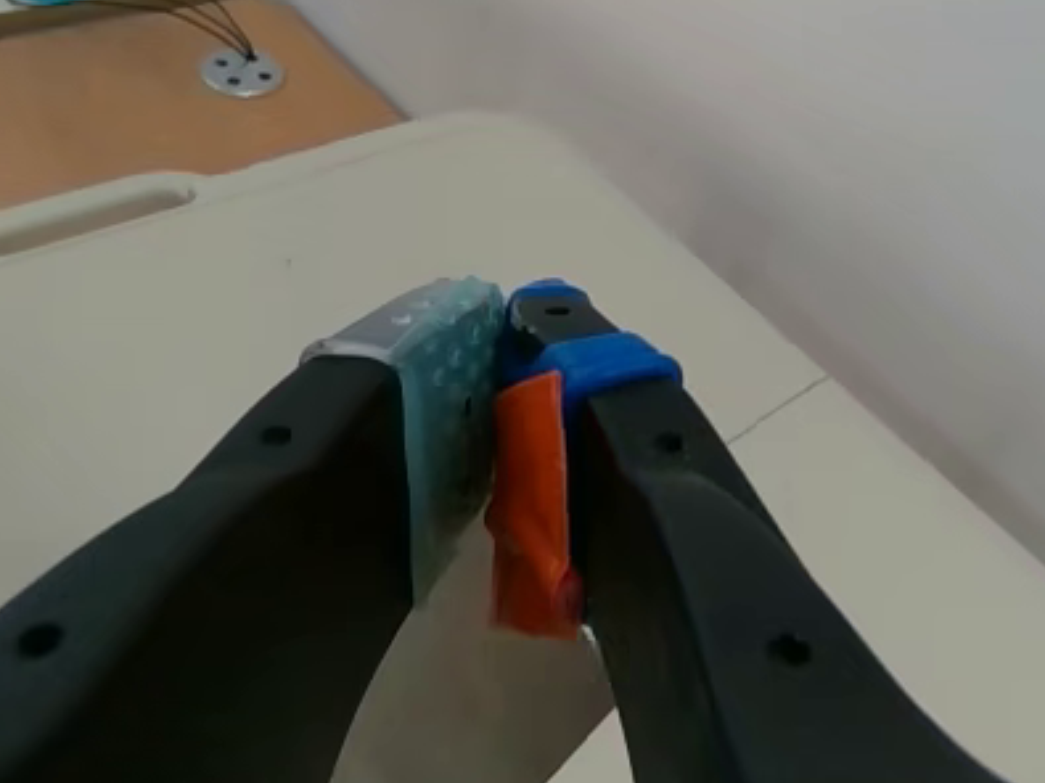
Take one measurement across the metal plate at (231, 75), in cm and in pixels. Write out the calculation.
Actual size ≈ 7.2 cm
Opposite edges: (202, 72), (284, 72)
Apparent size = 284 - 202 = 82 px
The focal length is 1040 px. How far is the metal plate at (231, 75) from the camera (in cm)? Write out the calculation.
Depth = focal length * actual size / apparent size = 1040 * 7.2 / 82 = 91.3 cm
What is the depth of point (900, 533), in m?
0.484
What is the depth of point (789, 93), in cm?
66.6
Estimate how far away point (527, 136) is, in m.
0.627
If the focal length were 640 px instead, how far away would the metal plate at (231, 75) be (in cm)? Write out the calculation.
Depth = focal length * actual size / apparent size = 640 * 7.2 / 82 = 56.2 cm
